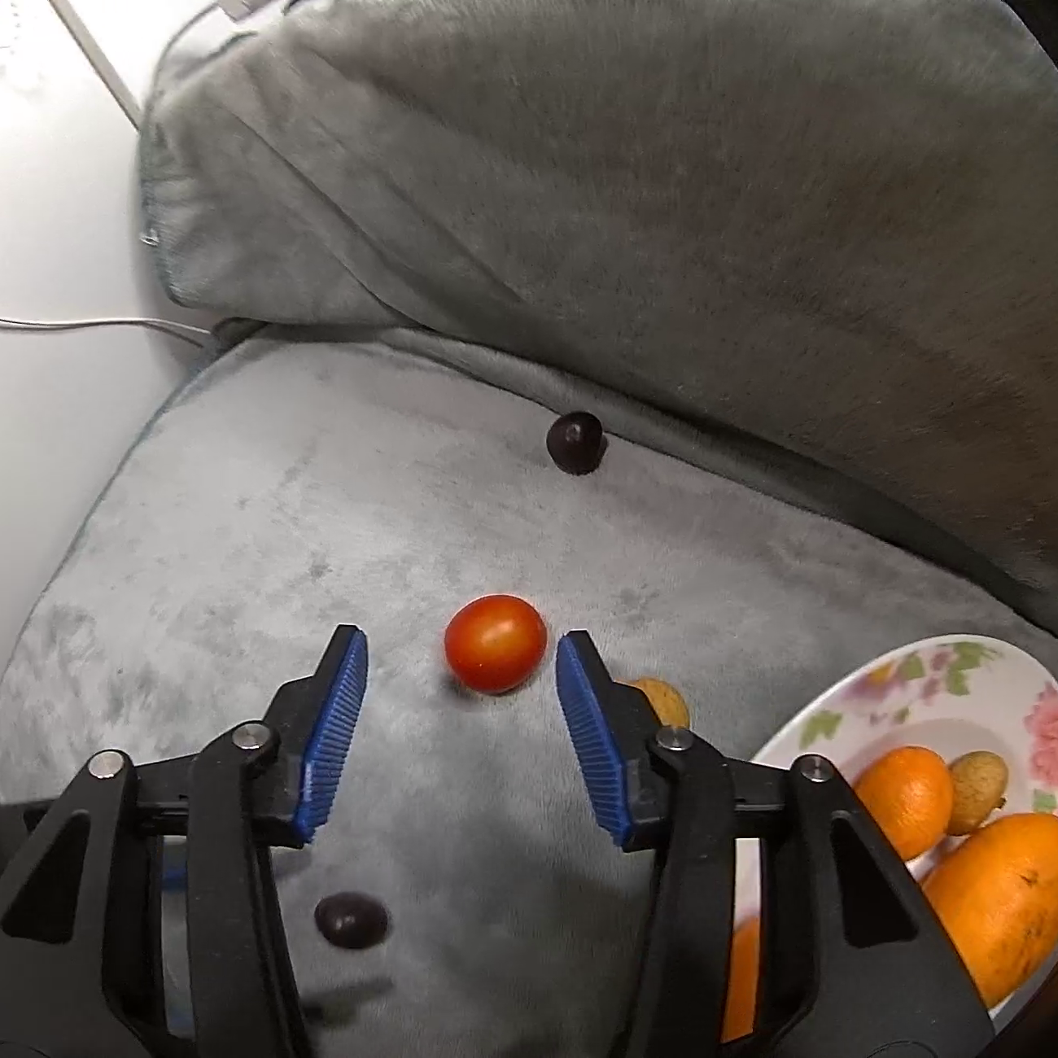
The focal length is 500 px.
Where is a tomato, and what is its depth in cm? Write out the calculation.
Location: (496, 640)
Edge pixels: (459, 678), (530, 606)
Size in pixels = sqrt((530 - 459)**2 + (678 - 606)**2) = 101 px
Actual size ~ 3.3 cm
Distance from the camera = focal length * actual size / size in pixels = 500 * 3.3 / 101 = 16.3 cm
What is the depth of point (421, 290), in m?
0.22
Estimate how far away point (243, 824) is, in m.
0.05
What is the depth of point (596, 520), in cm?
18.6
